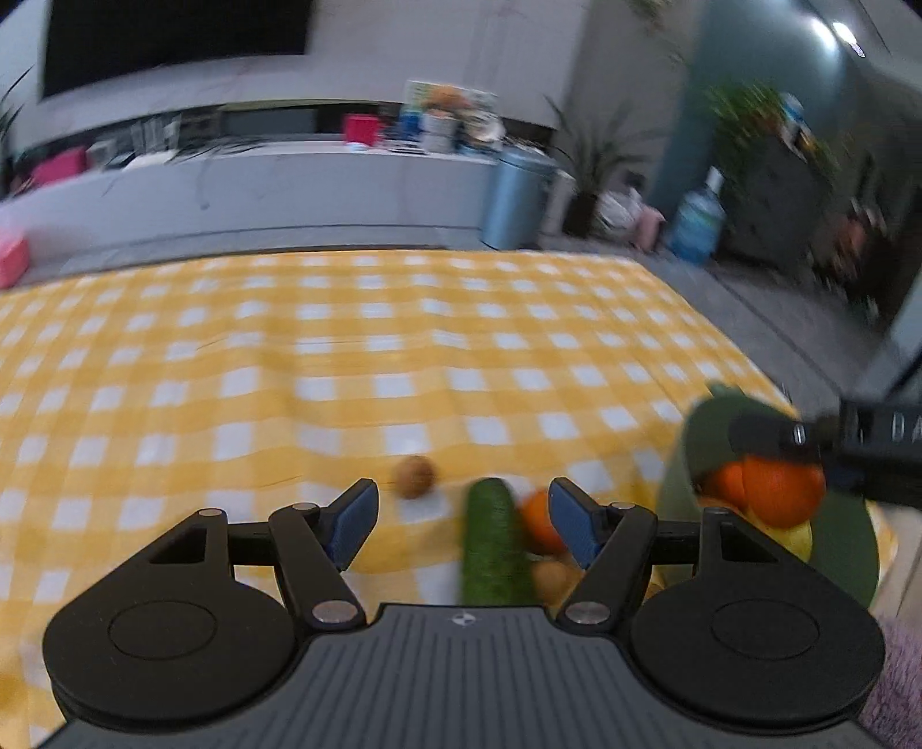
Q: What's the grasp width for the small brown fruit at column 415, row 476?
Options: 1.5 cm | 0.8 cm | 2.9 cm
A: 2.9 cm
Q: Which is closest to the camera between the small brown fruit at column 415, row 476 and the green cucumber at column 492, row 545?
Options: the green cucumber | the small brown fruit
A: the green cucumber
